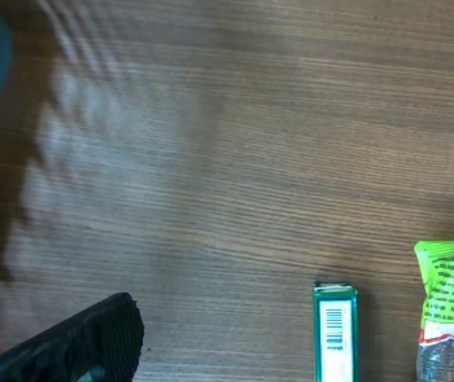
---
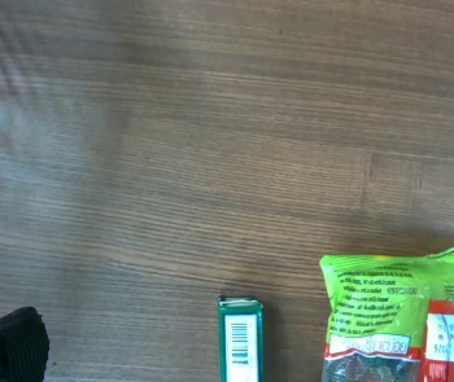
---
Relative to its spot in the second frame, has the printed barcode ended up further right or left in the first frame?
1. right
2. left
1.
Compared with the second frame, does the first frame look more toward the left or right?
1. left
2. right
1.
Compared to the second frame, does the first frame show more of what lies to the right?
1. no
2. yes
1.
